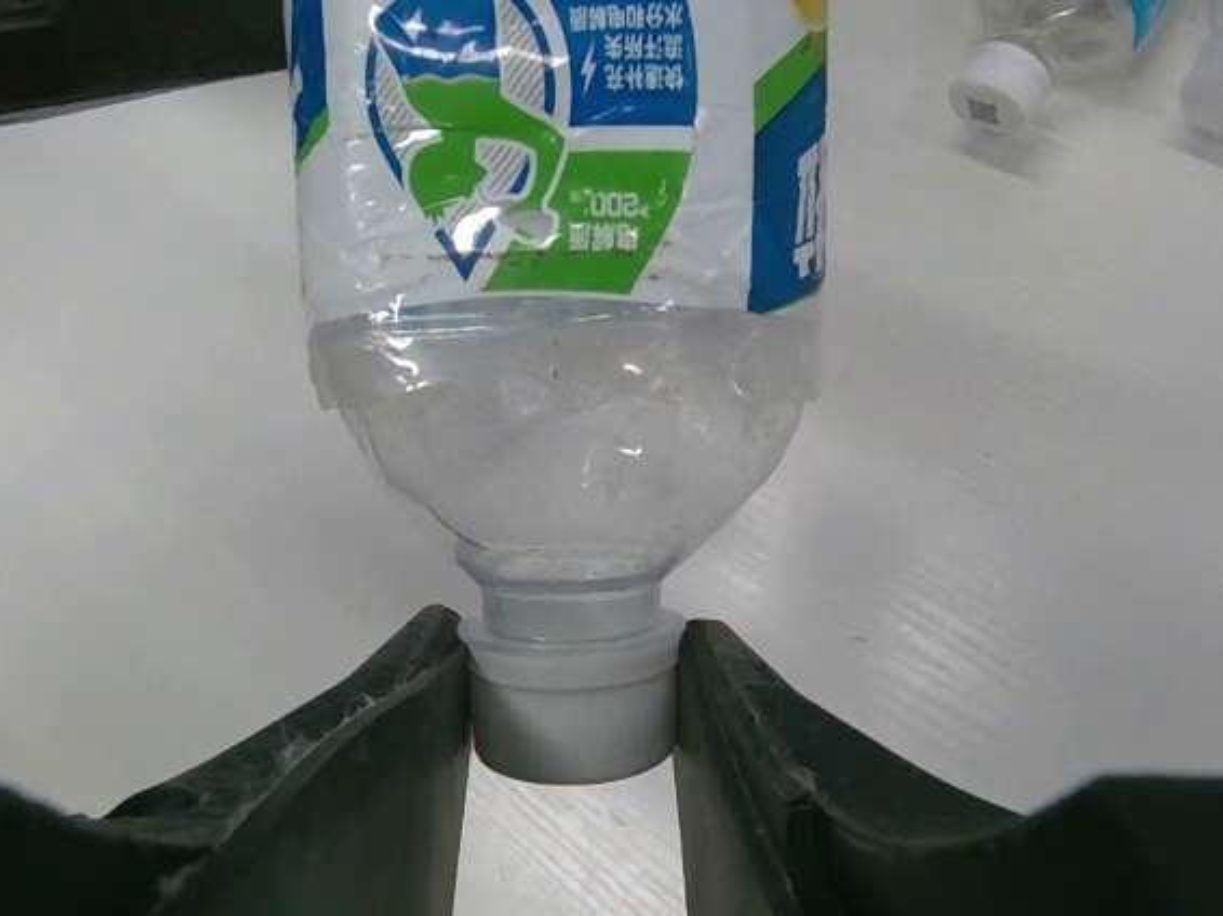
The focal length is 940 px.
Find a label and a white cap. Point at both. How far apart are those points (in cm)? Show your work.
Label: at (560, 145), depth ≈ 9.5 cm
White cap: at (1005, 81), depth ≈ 31.0 cm
Offset across the image ≈ 17.9 cm
Depth offset = 31.0 - 9.5 = 21.5 cm
Straight-line distance = √(offset across the image² + depth offset²) = √(17.9² + 21.5²) = 28.0 cm
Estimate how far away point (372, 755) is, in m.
0.086
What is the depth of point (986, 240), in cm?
34.4
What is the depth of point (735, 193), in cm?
9.8
